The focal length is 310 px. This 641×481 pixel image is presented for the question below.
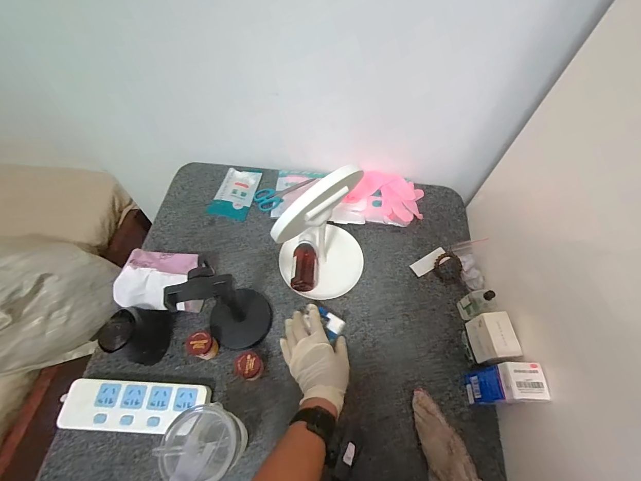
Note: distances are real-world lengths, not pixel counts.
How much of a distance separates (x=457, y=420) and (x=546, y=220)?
0.386m

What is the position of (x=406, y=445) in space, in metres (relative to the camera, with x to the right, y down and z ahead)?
(0.137, 0.327, 0.496)

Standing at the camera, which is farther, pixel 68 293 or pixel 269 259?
pixel 68 293

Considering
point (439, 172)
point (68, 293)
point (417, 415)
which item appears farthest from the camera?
point (68, 293)

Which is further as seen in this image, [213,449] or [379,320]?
[379,320]

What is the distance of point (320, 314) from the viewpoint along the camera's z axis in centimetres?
55.9

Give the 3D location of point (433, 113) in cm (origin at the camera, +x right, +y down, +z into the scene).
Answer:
(24.5, -27.5, 67.2)

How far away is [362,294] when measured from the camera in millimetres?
614

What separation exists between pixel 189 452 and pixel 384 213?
0.539 meters

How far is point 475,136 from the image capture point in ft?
2.163

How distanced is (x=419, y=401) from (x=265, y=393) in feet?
0.838

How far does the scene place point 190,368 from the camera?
0.544 metres

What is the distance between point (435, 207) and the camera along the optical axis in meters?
0.718

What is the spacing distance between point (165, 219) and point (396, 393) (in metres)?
0.594

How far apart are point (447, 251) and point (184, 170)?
0.655 meters

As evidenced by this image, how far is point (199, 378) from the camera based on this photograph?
0.543 metres

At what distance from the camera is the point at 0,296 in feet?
2.220

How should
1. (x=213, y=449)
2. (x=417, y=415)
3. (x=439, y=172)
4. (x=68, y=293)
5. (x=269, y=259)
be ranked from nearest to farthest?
(x=213, y=449) < (x=417, y=415) < (x=269, y=259) < (x=439, y=172) < (x=68, y=293)

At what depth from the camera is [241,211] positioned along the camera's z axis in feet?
2.336

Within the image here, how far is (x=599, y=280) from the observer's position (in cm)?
51.1

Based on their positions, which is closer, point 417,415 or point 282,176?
point 417,415

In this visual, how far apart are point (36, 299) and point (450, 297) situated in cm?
94.0

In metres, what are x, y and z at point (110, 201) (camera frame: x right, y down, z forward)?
(-0.709, -0.131, 1.045)
